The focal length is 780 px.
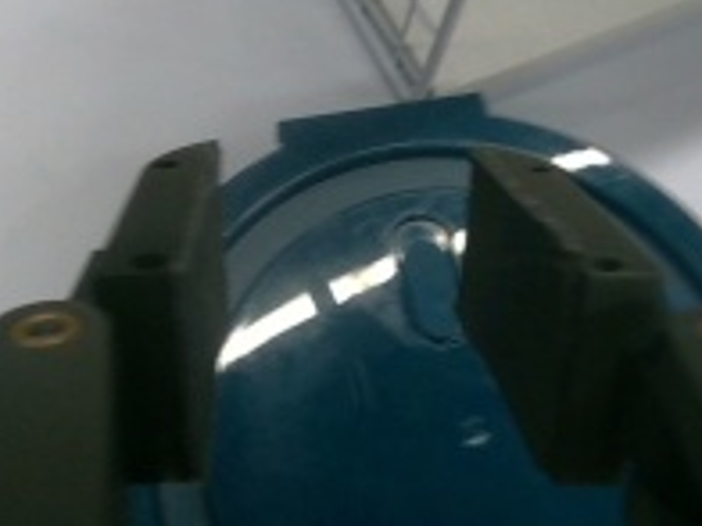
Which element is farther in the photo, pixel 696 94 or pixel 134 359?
pixel 696 94

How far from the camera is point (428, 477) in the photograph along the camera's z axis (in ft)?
0.52

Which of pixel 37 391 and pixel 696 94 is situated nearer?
pixel 37 391

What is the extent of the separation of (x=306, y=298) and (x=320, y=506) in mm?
42

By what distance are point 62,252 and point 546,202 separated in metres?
0.17

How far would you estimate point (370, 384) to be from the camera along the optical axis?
161 mm

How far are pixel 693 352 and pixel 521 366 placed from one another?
0.02 metres

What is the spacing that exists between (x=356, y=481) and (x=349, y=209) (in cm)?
5.7

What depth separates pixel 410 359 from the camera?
6.43 inches

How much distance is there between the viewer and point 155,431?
0.279ft

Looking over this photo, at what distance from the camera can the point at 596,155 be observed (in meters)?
0.18

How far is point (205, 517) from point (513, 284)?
85mm

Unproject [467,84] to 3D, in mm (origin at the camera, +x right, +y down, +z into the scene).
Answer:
(36, -57, 247)

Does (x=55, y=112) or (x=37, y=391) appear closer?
(x=37, y=391)

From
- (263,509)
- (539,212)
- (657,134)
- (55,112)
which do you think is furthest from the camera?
(657,134)

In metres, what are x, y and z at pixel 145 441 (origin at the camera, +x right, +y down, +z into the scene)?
(-0.023, 0.020, 0.085)

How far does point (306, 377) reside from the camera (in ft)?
0.52

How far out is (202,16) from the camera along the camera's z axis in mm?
258

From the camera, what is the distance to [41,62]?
24.5cm

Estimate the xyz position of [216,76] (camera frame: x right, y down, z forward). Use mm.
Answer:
(-45, -62, 252)

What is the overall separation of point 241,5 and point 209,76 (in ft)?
0.10

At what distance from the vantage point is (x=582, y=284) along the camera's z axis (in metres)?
0.08

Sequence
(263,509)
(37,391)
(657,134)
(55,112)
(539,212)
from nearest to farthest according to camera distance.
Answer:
(37,391) < (539,212) < (263,509) < (55,112) < (657,134)
